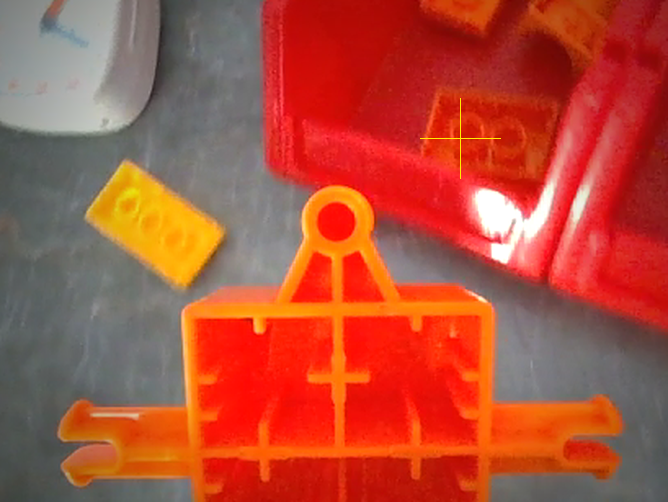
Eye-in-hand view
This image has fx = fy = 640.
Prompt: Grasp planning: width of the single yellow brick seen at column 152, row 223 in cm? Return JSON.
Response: {"value_cm": 3.4}

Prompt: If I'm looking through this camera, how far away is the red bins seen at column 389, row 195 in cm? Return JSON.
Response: {"value_cm": 24.1}

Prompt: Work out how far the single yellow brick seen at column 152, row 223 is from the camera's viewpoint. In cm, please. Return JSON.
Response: {"value_cm": 29.2}

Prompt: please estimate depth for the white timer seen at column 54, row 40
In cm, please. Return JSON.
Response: {"value_cm": 30.0}

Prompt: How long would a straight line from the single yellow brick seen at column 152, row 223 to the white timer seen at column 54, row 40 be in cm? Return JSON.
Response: {"value_cm": 10.2}

